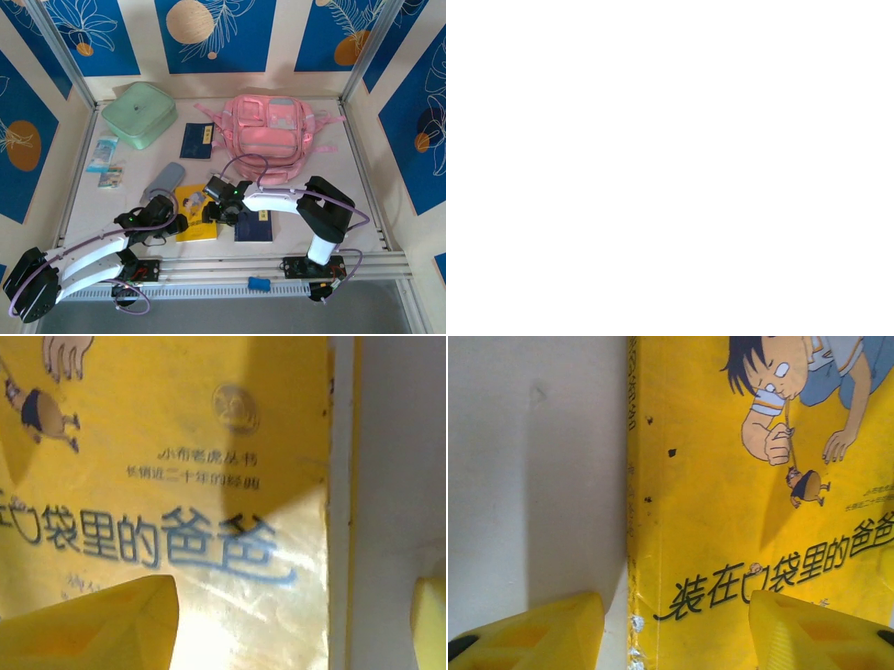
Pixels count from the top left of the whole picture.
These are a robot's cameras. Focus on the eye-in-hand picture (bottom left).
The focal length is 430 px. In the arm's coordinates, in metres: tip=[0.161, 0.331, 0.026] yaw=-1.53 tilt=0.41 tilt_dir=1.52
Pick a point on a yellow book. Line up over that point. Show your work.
Yellow book: pixel (181, 345)
Where the gripper would land: (300, 588)
Gap right in the image ≈ -0.026 m
Gap up in the image ≈ 0.052 m
Image right, in the arm's axes = (cos(yaw), sin(yaw)) = (cos(-1.53), sin(-1.53)) = (0.041, -0.999)
Image up, in the arm's axes = (-sin(yaw), cos(yaw)) = (0.999, 0.041)
Move = gap right × image right + gap up × image up = -0.026 × (0.041, -0.999) + 0.052 × (0.999, 0.041) = (0.051, 0.028) m
Goal = tip + move = (0.161, 0.331) + (0.051, 0.028) = (0.212, 0.359) m
Distance to move = √(0.051² + 0.028²) = 0.058 m
Lined up already (within 0.02 m)? 0.058 ≥ 0.02, so no
